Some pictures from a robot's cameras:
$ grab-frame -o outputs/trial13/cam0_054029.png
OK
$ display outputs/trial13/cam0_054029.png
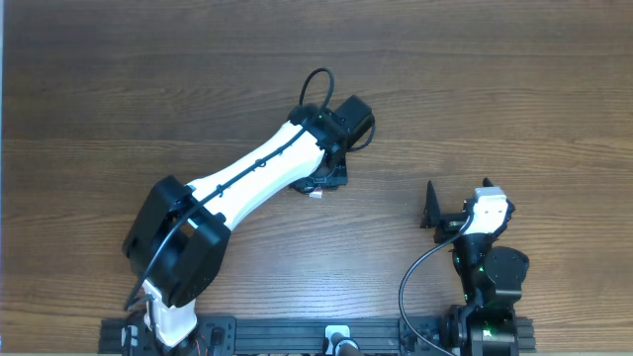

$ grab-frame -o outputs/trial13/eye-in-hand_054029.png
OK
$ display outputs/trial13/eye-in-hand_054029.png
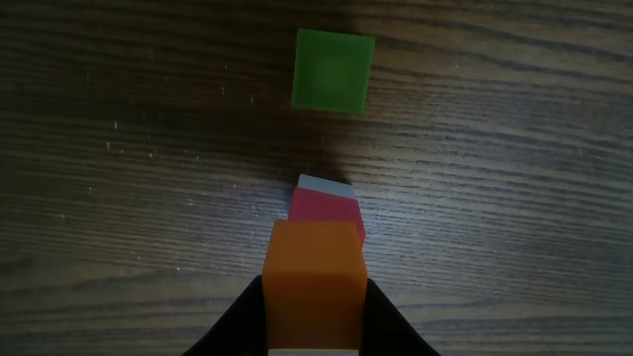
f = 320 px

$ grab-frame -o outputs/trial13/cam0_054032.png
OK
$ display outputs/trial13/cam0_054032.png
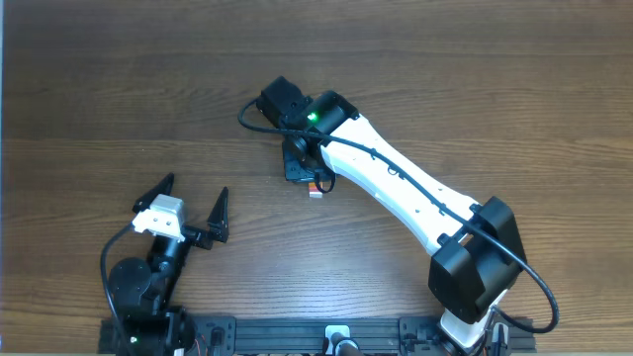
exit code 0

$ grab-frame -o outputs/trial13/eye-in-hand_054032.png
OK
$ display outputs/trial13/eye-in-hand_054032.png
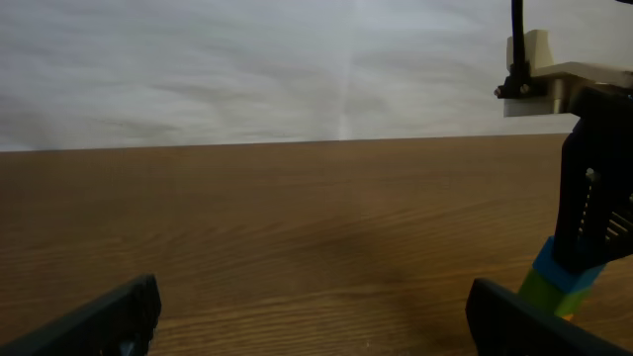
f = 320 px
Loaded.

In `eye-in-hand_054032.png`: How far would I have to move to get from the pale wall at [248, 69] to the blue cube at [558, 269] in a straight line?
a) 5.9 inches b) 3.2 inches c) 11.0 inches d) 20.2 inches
d) 20.2 inches
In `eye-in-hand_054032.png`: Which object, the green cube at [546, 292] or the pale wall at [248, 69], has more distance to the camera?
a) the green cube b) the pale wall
b) the pale wall
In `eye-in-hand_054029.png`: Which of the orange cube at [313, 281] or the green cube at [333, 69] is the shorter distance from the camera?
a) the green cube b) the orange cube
b) the orange cube
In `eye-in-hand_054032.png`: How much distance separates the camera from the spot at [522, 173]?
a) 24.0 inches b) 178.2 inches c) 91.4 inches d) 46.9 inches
a) 24.0 inches
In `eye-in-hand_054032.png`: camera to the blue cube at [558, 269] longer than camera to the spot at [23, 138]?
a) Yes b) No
b) No
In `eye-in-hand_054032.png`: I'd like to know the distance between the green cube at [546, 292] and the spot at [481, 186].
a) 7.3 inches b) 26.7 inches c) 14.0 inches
c) 14.0 inches
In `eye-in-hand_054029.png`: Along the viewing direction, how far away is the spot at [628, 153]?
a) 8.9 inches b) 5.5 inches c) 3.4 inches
b) 5.5 inches
